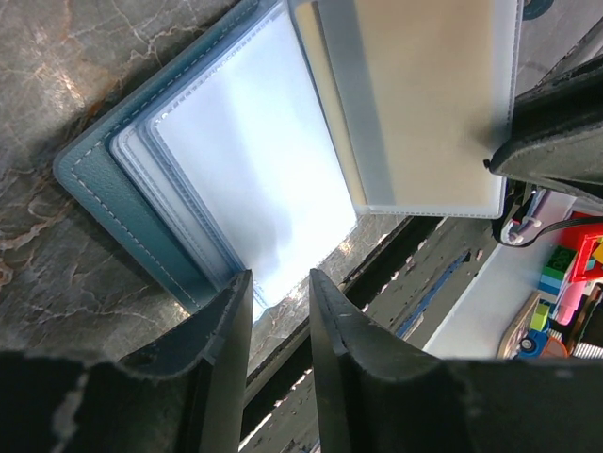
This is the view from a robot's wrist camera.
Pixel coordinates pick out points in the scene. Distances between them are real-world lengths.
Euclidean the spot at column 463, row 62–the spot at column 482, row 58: 0.5 cm
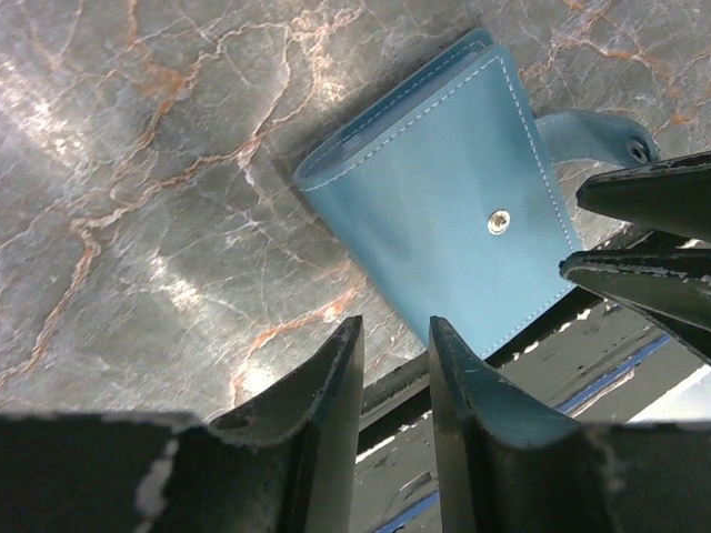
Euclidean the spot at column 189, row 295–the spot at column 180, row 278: 0.7 cm
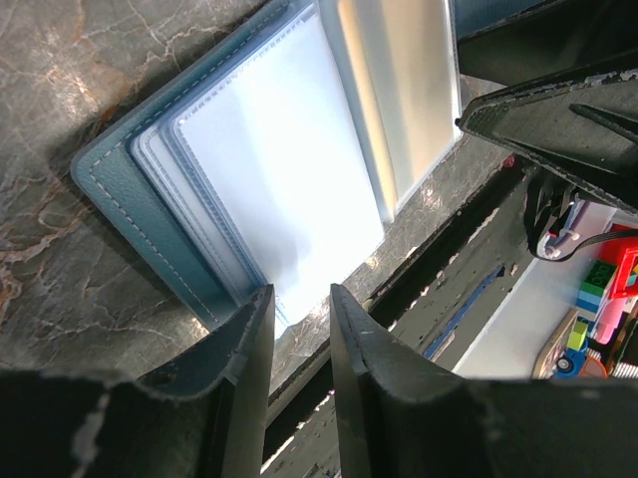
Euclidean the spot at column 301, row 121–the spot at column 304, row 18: 2.7 cm
